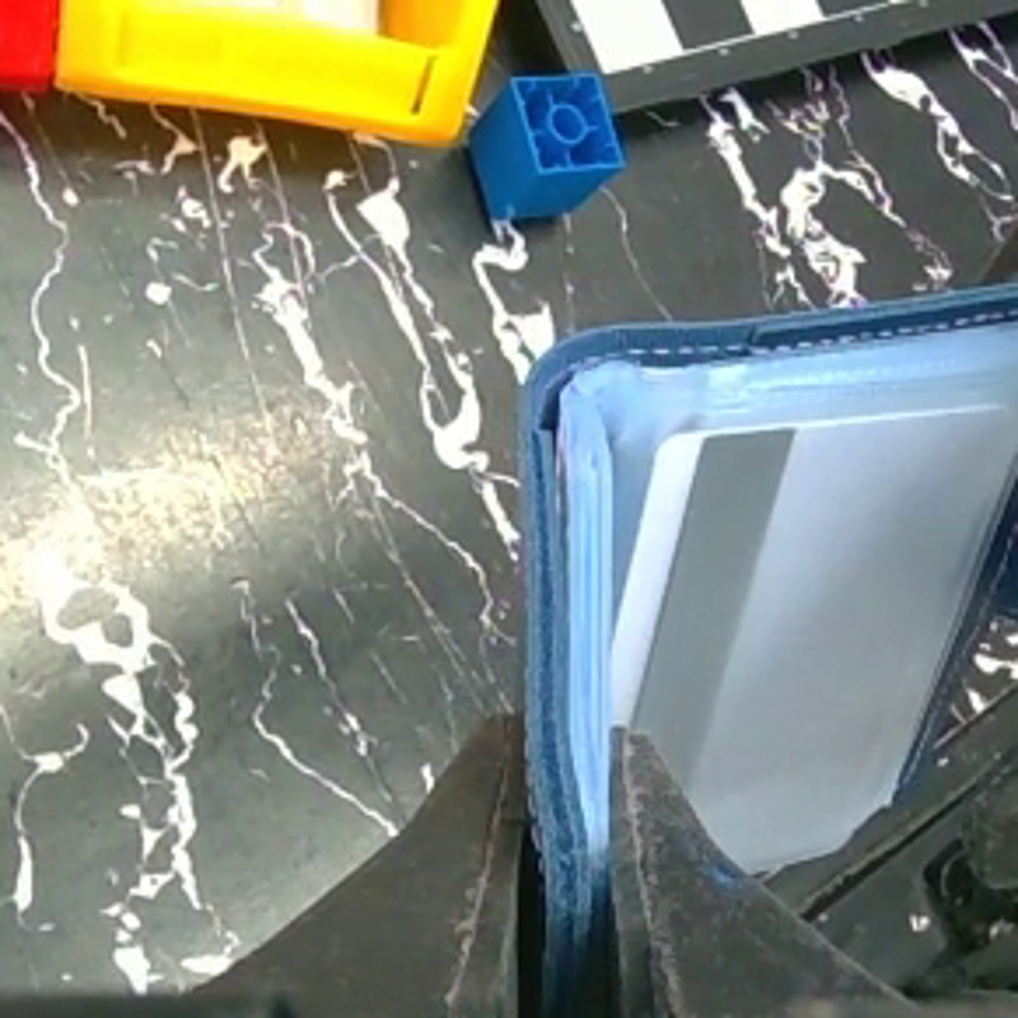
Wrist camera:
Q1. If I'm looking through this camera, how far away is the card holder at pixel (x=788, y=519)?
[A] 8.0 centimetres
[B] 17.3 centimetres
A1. B

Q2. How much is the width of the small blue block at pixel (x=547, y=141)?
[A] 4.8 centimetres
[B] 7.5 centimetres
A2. A

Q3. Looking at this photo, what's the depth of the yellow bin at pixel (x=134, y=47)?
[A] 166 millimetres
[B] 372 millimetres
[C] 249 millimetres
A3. B

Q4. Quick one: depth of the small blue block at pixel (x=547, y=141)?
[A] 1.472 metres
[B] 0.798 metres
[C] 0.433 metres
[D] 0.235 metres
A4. C

